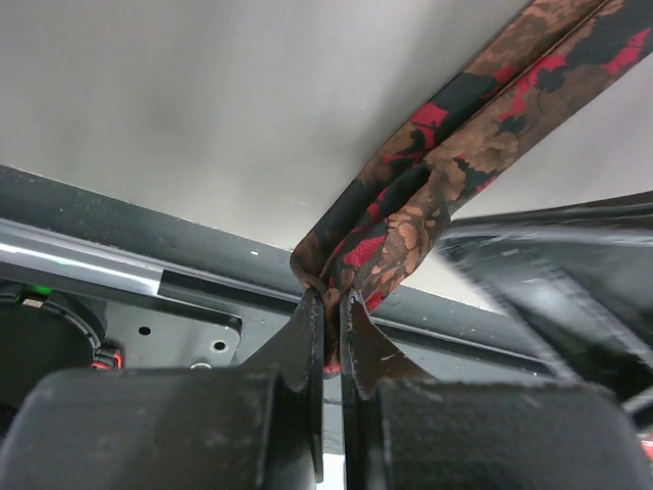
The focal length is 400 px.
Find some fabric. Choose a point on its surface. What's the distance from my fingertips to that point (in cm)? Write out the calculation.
Where the fingertips would meet: pixel (334, 297), depth ≈ 14.9 cm
Fabric: pixel (563, 50), depth ≈ 16.0 cm
Forward = object depth − fingertip depth = 16.0 − 14.9 = 1.1 cm
Right of the fingertips ≈ 9.3 cm
Down from the fingertips ≈ -9.8 cm
Straight-line distance = √(forward² + right² + down²) = √(1.1² + 9.3² + (-9.8)²) = 13.6 cm
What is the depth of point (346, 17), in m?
0.157
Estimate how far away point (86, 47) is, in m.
0.146
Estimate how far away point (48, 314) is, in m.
0.182
